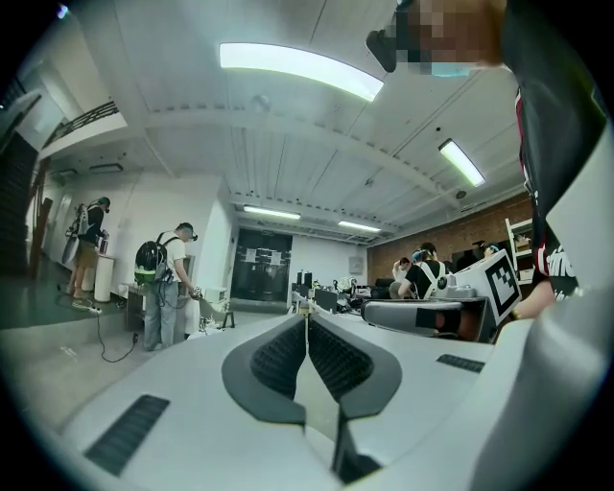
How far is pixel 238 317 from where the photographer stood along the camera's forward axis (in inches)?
137.96

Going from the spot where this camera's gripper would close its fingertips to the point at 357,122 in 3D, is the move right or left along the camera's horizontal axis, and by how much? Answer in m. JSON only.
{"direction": "right", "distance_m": 0.647}

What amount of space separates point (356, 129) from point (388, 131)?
0.45 meters

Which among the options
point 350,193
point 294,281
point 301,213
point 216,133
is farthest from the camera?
point 294,281

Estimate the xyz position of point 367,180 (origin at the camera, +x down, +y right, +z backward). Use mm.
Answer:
(-1298, 1232, -2668)

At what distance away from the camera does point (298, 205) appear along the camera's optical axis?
3.87m

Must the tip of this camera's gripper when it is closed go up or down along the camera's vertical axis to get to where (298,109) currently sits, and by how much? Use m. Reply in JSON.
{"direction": "up", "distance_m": 1.707}

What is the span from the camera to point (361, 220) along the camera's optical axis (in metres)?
4.44

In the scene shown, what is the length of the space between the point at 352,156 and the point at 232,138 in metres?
1.91

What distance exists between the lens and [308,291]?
2972 millimetres

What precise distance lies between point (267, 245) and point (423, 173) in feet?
16.48

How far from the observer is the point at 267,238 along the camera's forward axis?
17.568 ft

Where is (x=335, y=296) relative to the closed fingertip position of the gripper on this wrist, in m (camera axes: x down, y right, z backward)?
(0.608, 0.359, -1.680)

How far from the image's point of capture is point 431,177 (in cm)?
222.0

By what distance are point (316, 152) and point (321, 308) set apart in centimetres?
244.4

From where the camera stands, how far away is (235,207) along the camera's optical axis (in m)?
4.02

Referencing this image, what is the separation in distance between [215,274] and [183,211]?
1.48 meters

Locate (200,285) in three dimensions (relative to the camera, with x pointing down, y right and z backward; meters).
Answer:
(0.691, -1.814, -2.149)

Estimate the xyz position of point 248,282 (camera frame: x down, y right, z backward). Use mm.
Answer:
(1313, -2026, -4863)

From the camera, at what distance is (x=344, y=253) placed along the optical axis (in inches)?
236.69

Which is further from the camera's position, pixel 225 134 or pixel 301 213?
pixel 301 213

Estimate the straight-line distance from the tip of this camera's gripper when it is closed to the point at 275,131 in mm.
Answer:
2036

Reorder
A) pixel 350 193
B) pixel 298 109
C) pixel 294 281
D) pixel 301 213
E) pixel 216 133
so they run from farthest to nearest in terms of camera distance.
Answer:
pixel 294 281 > pixel 301 213 > pixel 350 193 > pixel 216 133 > pixel 298 109

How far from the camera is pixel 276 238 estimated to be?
17.863ft

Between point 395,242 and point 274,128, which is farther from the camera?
point 395,242

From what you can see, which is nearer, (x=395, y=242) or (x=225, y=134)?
(x=225, y=134)

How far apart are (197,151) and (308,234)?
4235 millimetres
